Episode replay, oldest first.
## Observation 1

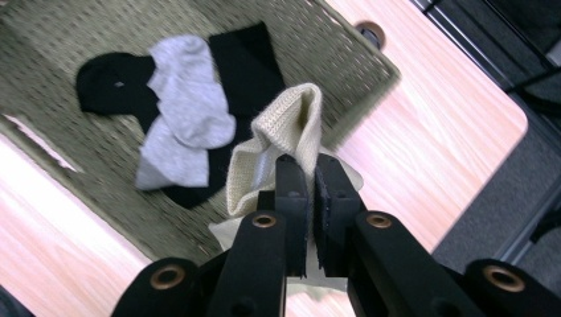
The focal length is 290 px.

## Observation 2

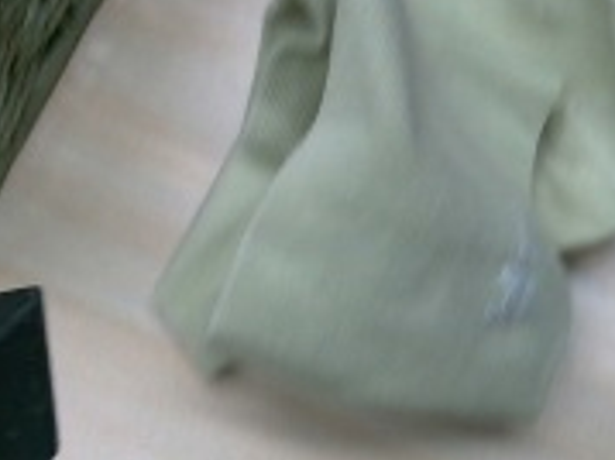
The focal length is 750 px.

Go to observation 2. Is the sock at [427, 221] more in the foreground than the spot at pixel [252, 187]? yes
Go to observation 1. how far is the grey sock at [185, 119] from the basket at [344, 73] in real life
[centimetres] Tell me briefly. About 18 centimeters.
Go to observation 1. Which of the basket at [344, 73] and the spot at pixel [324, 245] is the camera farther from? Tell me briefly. The basket at [344, 73], I'd say.
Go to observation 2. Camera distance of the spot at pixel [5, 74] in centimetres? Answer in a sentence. The spot at pixel [5, 74] sits about 19 centimeters away.
